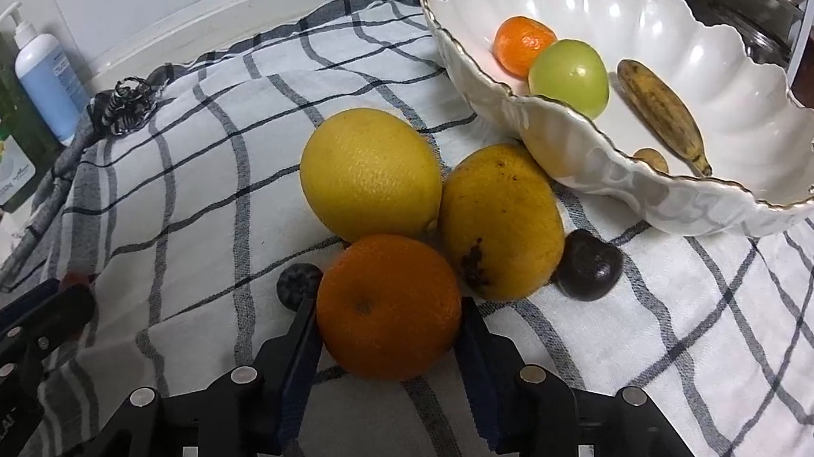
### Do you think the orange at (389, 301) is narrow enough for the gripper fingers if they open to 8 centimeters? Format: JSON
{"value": true}

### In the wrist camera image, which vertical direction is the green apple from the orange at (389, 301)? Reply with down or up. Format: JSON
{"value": "up"}

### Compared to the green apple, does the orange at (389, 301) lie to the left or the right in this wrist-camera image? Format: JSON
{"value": "left"}

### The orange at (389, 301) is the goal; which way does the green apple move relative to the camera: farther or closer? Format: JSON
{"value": "closer"}

